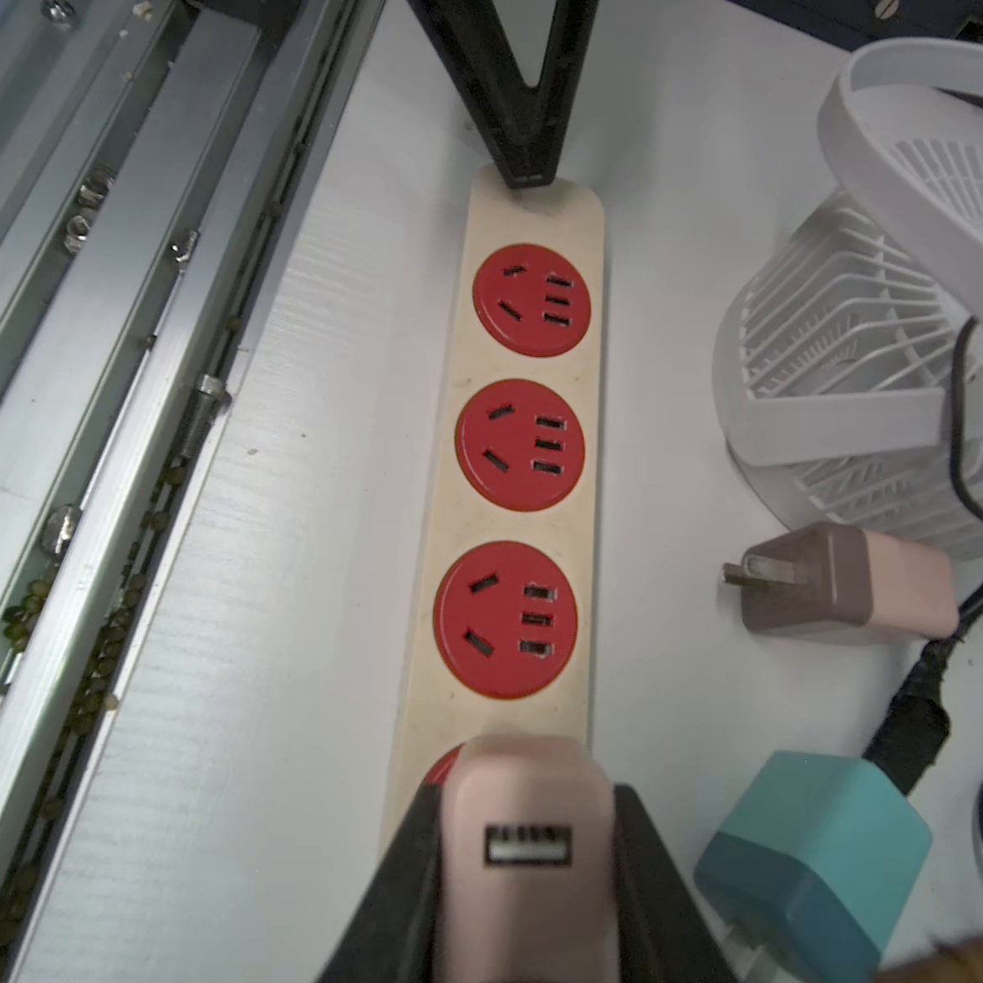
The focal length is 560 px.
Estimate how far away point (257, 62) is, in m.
0.211
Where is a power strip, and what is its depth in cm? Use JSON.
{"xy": [500, 645], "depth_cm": 13.9}
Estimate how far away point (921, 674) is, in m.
0.164
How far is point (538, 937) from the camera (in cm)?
6.6
